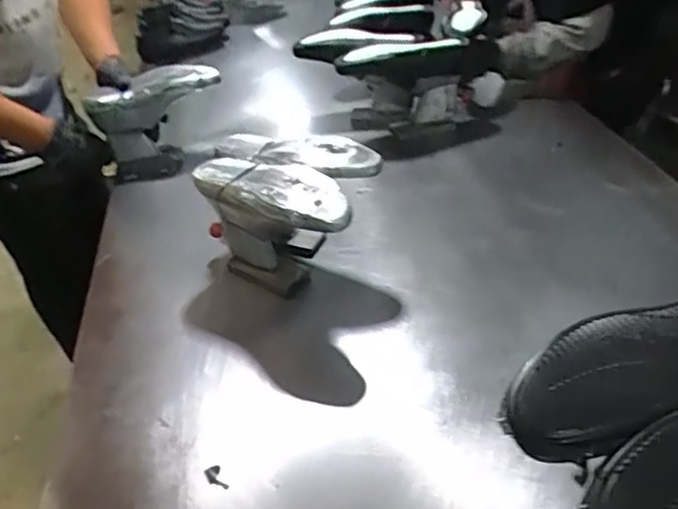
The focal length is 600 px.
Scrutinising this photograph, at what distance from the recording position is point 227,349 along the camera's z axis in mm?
820

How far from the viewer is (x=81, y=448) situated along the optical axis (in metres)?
0.714

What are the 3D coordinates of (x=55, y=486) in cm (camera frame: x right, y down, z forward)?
(-32.0, 26.2, 67.6)

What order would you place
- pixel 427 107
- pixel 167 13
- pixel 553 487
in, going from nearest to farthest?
pixel 553 487 → pixel 427 107 → pixel 167 13

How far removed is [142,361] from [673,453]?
63.8 cm

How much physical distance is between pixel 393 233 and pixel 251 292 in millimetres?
257

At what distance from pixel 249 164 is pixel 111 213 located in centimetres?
40.3

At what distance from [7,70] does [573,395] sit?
108.1cm

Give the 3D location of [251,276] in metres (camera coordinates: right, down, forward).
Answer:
(-0.134, 0.033, 0.912)

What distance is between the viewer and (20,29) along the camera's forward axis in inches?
42.31

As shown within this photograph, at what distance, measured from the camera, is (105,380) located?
804mm

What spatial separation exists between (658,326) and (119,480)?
0.576 meters

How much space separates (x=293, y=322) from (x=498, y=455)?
34.5 cm

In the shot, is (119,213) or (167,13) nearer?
(119,213)

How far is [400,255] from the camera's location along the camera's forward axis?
3.170 feet

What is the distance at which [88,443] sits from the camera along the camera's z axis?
0.722m

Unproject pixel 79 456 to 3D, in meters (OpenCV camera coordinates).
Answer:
(-0.305, 0.237, 0.704)

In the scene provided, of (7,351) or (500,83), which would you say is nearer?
(500,83)

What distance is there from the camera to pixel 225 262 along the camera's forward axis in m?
0.934

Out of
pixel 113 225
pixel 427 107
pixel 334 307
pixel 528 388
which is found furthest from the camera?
pixel 427 107

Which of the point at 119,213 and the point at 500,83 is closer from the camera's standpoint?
the point at 119,213

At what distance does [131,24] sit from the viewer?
185.8 cm

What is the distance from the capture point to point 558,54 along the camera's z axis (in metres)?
1.379
